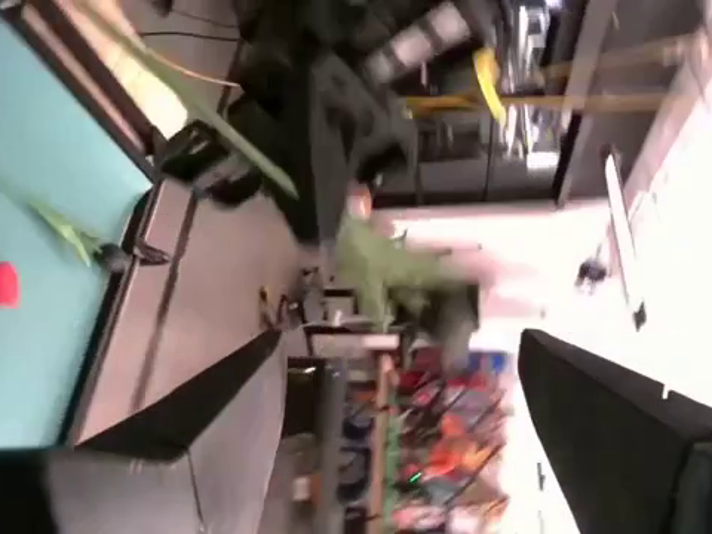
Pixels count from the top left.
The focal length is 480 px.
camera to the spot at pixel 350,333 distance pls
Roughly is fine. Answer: ~3.9 m
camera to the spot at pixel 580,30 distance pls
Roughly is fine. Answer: ~3.3 m
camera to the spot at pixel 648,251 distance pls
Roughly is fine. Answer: ~3.7 m
